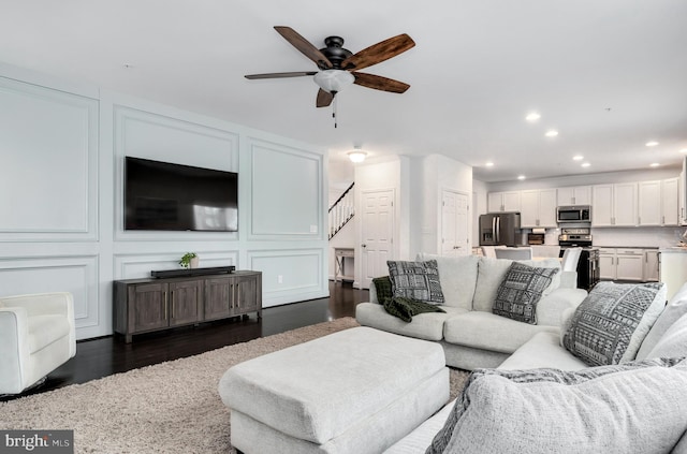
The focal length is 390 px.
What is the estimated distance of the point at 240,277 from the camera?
474 cm

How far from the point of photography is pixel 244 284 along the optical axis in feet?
15.7

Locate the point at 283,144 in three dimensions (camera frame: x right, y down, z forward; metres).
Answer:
(-0.90, -1.25, 5.89)

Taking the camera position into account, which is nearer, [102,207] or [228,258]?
[102,207]

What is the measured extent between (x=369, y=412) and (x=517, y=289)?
1.88 m

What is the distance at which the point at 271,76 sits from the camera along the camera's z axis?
9.64ft

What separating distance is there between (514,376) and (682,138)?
7.35 meters

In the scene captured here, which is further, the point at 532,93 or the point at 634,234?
the point at 634,234

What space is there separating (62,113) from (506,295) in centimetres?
434

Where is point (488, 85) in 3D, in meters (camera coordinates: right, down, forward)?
(1.43, -1.39, 3.85)

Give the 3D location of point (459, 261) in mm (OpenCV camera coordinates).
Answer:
(1097, 324, 3680)

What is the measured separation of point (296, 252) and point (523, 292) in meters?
3.78

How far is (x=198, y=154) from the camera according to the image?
4855 millimetres

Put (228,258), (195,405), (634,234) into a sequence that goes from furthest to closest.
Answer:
(634,234)
(228,258)
(195,405)

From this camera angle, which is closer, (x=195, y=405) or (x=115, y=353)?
(x=195, y=405)

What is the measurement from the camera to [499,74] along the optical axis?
3.59 m

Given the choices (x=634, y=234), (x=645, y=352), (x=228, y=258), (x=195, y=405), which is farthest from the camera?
(x=634, y=234)

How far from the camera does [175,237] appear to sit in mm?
4609

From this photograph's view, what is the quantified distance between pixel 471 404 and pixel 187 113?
489cm

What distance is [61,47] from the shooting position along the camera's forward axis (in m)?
3.13

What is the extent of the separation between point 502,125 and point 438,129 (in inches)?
33.0

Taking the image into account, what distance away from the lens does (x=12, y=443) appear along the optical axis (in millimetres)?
1898

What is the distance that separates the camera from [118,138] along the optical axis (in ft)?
13.5
